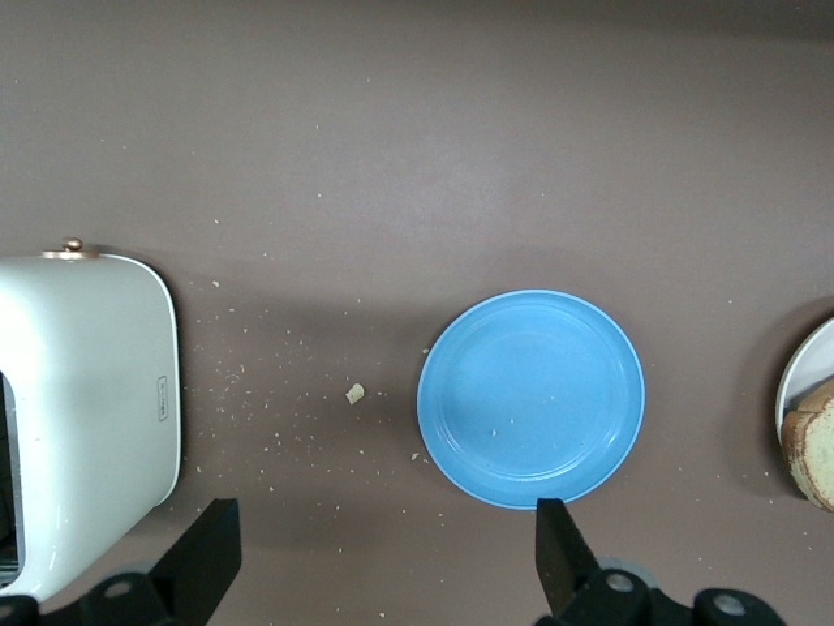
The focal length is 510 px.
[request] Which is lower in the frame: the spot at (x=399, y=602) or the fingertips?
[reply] The spot at (x=399, y=602) is lower in the frame.
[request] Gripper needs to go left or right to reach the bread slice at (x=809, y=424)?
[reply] Right, judging by the image.
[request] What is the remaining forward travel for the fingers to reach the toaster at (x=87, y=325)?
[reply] Still 0.167 m.
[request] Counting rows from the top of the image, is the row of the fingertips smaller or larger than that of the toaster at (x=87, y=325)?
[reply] The row number is larger for the fingertips.
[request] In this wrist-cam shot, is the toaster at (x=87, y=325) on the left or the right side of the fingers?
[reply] Easy: left.
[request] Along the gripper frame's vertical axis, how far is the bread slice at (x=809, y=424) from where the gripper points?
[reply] Shift 0.050 m down.
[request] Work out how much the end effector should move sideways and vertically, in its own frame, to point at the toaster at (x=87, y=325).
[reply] It's 0.208 m left and 0.043 m up.
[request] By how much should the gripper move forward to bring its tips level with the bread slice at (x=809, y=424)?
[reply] 0.258 m along the approach axis.
